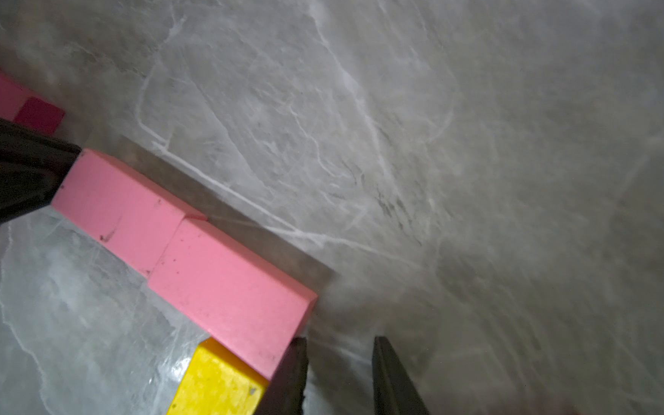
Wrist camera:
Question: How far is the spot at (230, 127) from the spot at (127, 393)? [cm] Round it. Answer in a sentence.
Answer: Going straight from the spot at (230, 127) to the spot at (127, 393) covers 12 cm.

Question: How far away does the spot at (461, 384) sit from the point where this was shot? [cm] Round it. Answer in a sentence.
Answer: From the viewpoint of this photo, the spot at (461, 384) is 9 cm away.

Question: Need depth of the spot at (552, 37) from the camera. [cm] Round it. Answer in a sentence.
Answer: The spot at (552, 37) appears at a camera distance of 11 cm.

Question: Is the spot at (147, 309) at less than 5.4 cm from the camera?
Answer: nope

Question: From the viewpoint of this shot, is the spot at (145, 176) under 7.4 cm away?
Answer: nope

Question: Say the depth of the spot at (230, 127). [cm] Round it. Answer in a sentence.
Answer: The spot at (230, 127) lies at roughly 12 cm from the camera.

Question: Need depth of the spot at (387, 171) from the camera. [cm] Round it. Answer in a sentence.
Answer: Looking through the camera, the spot at (387, 171) is about 11 cm away.

